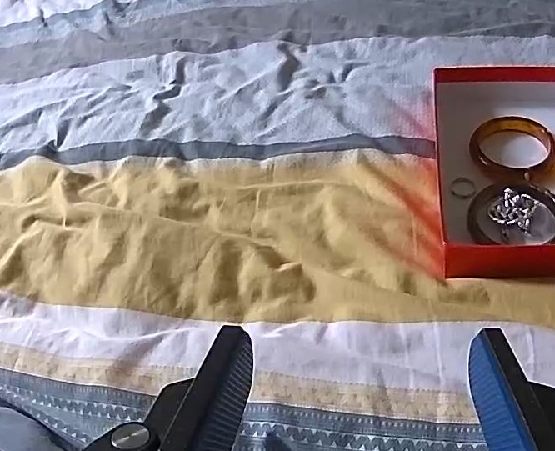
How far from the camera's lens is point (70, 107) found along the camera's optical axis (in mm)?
587

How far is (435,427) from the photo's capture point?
0.250 meters

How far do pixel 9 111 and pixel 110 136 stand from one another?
0.231 m

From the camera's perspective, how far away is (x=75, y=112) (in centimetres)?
57.4

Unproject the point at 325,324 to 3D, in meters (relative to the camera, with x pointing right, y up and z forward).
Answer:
(0.030, -0.064, 0.325)

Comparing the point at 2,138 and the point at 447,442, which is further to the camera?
the point at 2,138

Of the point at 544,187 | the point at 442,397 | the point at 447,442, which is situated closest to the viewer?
the point at 447,442

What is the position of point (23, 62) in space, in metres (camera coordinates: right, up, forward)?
(-0.432, 0.261, 0.753)

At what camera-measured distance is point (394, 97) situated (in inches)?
18.52

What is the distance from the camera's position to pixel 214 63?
0.588 metres

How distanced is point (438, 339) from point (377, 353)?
1.51 inches

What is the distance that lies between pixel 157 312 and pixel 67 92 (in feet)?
1.315

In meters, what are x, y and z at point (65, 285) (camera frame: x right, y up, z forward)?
(-0.173, -0.048, 0.389)

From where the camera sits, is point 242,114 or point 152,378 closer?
point 152,378

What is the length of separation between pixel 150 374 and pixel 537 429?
0.277 meters

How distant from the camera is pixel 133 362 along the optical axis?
0.321 m

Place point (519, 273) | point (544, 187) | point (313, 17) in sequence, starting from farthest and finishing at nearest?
point (313, 17)
point (544, 187)
point (519, 273)

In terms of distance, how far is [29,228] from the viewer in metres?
0.450

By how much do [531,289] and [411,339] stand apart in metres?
0.086

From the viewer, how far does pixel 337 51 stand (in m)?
0.554

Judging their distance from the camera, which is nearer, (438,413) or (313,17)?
(438,413)

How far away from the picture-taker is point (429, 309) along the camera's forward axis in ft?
1.008

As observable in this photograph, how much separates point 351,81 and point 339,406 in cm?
34.4
